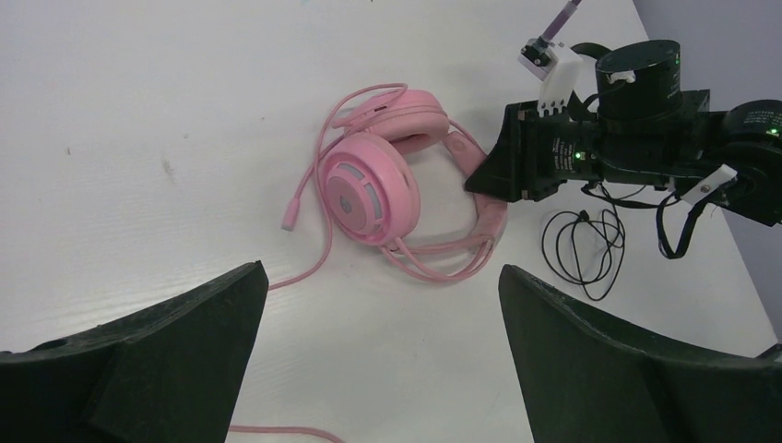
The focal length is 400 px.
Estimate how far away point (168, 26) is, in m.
0.394
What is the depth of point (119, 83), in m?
0.363
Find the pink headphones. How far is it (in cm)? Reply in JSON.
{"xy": [400, 122], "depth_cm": 36.2}
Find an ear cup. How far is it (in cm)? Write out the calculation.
Pixel: (367, 180)
Edges: (345, 138), (393, 239)
Span in the image = sqrt((393 - 345)**2 + (239 - 138)**2) = 112 px
Actual span ~ 9.8 cm
Distance = focal length * actual span / span in the image = 400 * 9.8 / 112 = 35.0 cm
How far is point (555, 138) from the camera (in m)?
0.377
